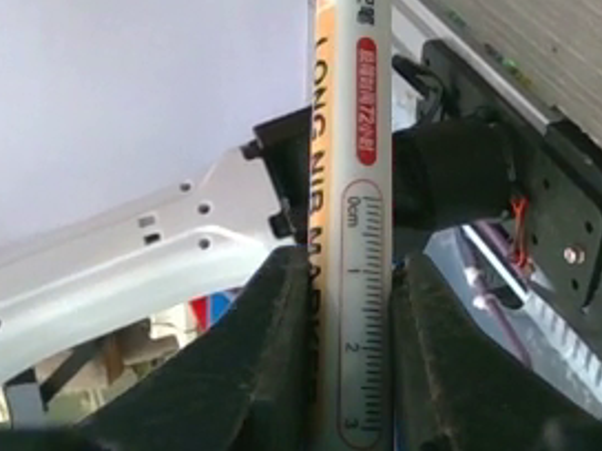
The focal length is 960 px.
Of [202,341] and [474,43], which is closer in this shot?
[202,341]

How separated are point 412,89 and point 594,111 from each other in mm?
180

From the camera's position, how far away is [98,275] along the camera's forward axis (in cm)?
48.9

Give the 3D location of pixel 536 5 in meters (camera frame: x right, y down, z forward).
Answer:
(0.128, -0.119, 0.503)

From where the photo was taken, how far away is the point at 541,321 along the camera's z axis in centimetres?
57.3

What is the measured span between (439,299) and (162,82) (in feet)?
2.363

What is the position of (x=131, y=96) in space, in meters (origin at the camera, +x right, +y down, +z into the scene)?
(-0.140, -0.110, 0.807)

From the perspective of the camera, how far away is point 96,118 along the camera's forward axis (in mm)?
804

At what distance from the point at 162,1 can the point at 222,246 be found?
0.346 meters

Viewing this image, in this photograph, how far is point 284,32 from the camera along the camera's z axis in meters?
0.830

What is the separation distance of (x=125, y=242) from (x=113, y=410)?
41.6 centimetres

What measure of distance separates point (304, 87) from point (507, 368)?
2.590 feet

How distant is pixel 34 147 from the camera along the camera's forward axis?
2.617 ft

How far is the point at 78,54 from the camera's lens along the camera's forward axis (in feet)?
2.519

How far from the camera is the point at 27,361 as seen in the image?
50.5cm

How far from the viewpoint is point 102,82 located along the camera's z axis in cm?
78.9

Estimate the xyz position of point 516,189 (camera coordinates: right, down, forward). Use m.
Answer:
(0.124, -0.021, 0.541)

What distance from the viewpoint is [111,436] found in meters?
0.078

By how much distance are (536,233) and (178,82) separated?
0.387 metres
